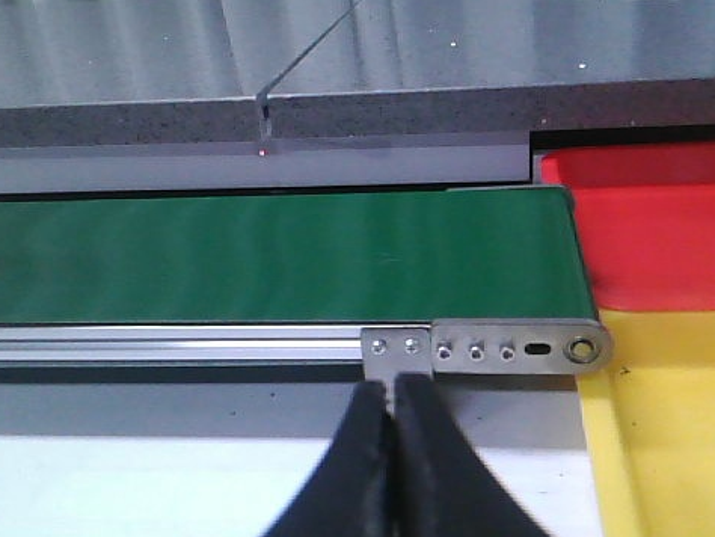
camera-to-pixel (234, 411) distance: 414 mm
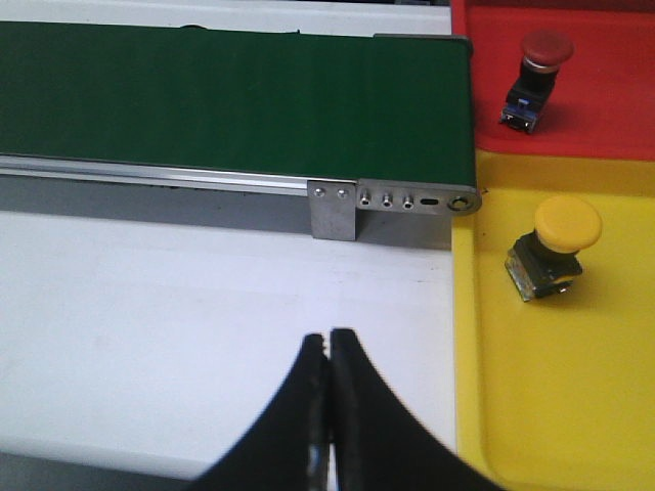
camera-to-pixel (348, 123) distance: 359 mm
